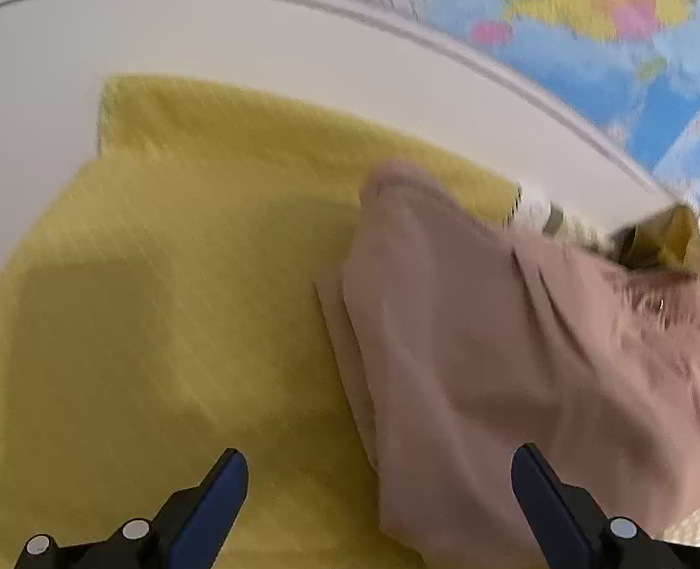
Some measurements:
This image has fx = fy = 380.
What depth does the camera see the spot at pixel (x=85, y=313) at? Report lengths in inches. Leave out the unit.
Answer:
6.3
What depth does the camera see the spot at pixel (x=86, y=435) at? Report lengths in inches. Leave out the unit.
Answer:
5.2
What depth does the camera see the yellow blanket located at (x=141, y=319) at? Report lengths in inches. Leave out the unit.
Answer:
6.7
